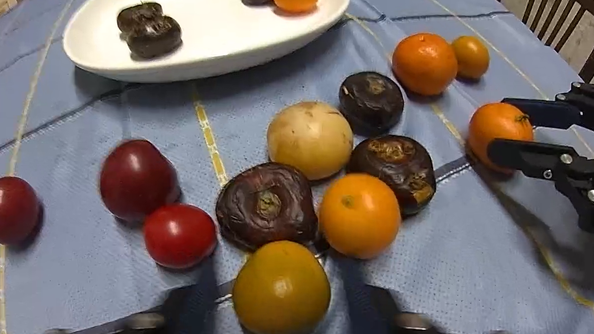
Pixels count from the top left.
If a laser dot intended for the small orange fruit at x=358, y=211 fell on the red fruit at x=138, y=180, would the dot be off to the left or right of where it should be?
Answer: left
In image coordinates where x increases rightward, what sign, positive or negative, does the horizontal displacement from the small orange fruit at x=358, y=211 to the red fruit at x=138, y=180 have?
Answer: negative
